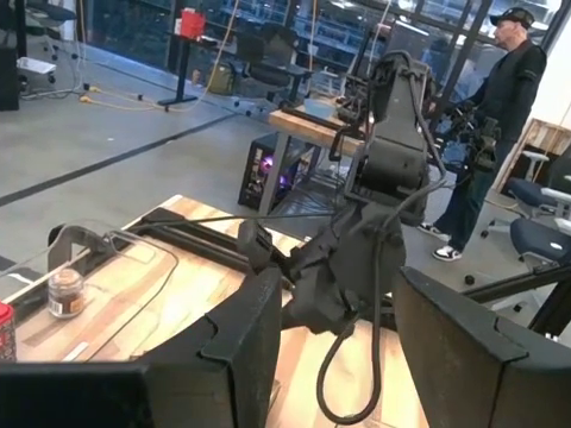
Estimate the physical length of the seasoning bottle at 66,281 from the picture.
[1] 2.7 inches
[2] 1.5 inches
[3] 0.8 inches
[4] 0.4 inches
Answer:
1
